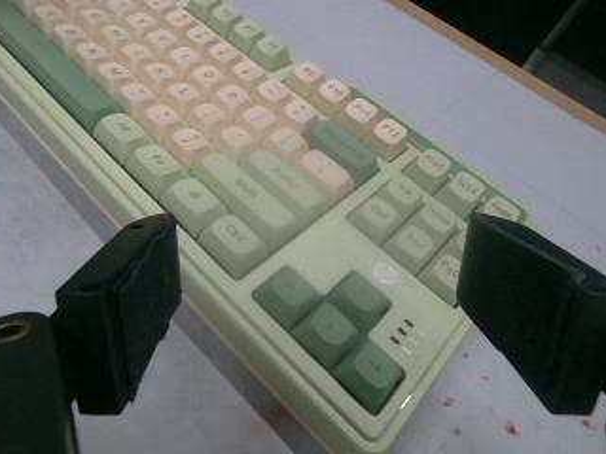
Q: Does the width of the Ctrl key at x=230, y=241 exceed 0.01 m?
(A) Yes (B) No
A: (A)
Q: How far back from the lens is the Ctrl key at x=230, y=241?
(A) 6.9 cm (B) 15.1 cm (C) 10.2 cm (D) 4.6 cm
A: (B)
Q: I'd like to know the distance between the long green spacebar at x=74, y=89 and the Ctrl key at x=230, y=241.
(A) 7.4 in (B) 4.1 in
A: (B)
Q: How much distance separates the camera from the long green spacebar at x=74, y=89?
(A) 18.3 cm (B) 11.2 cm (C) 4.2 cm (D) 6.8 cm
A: (A)
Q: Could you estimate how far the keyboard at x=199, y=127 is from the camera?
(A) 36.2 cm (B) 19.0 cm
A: (B)
